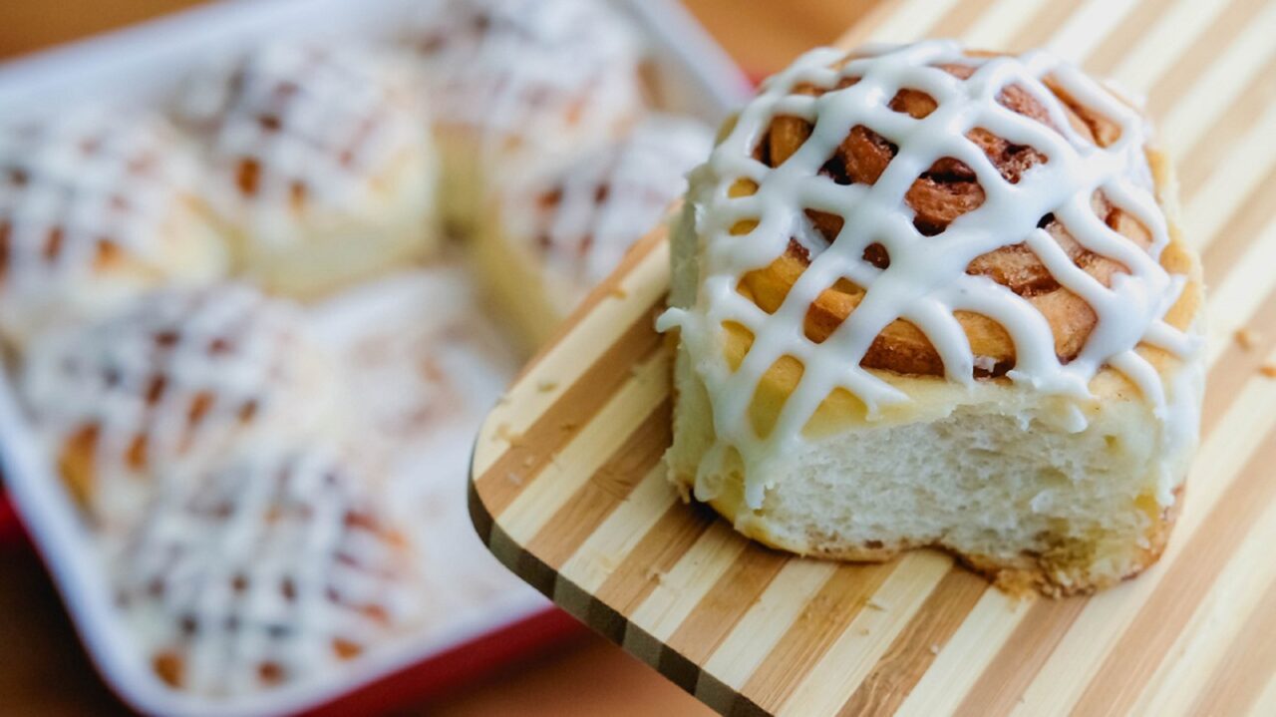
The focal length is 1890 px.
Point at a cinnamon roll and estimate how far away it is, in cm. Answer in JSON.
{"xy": [941, 316], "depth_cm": 28.1}
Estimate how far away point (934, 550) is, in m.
0.313
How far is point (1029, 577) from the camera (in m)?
0.309
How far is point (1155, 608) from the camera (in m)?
0.306
